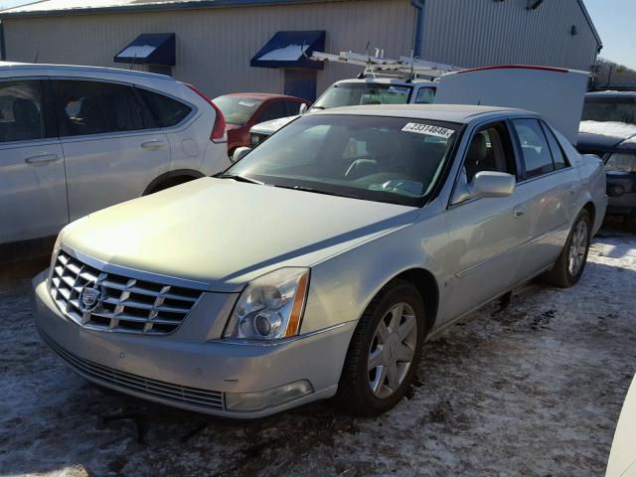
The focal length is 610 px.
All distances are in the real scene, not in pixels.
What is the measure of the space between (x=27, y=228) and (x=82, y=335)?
7.08 feet

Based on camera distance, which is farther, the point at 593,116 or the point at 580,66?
the point at 580,66

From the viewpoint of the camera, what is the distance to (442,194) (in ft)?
11.3

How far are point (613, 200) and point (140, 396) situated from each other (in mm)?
6709

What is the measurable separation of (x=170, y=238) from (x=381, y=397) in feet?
4.30

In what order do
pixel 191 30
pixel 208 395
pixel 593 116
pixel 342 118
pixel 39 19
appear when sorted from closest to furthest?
pixel 208 395 < pixel 342 118 < pixel 593 116 < pixel 191 30 < pixel 39 19

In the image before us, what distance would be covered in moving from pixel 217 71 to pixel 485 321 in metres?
16.8

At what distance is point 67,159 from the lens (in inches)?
183

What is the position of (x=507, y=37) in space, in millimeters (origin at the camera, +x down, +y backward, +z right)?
(-6582, -19875, 6192)

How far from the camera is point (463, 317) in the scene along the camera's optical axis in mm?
3818

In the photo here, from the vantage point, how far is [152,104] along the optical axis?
5.32 meters

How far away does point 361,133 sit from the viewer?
4.00m

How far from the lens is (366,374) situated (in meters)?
2.88

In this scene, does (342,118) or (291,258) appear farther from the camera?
(342,118)

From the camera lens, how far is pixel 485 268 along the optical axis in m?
3.80

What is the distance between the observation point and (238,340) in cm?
248

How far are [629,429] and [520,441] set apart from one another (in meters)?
1.23

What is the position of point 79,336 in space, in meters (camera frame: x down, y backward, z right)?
(0.44, -2.73, -1.07)

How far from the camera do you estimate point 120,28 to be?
22.3 metres

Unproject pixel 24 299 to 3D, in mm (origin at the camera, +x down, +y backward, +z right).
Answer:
(457, -4547, -2197)

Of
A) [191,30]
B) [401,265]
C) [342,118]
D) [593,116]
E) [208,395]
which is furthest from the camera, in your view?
[191,30]

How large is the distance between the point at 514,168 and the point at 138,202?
8.27 feet

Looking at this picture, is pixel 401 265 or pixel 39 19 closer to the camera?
pixel 401 265
